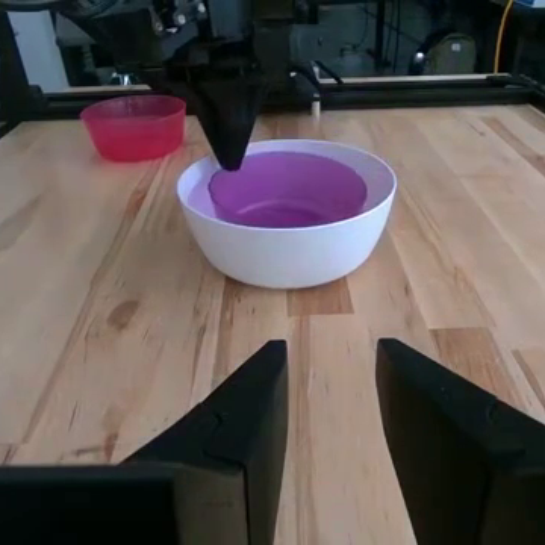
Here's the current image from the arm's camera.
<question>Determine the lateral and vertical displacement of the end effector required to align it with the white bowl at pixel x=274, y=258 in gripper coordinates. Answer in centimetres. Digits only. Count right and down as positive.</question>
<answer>-2.3, 4.8</answer>
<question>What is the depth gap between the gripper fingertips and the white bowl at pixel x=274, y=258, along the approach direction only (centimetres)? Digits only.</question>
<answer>21.1</answer>
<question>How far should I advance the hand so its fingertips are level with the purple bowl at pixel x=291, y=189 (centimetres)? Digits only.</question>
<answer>33.2</answer>
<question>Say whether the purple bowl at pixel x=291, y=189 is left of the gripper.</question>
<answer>Yes</answer>
